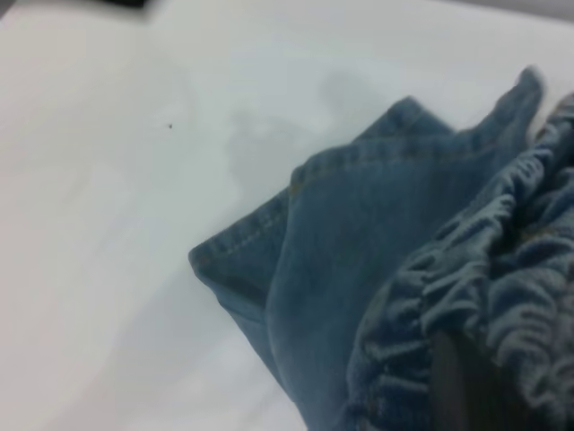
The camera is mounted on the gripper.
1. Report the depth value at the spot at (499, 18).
0.366 meters
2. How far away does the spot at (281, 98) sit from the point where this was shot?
0.411 meters
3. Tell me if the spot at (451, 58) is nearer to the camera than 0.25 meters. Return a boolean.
false
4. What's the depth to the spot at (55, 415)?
0.364 meters
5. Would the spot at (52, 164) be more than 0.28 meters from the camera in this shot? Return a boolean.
true
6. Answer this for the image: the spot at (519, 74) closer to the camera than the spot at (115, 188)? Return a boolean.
true
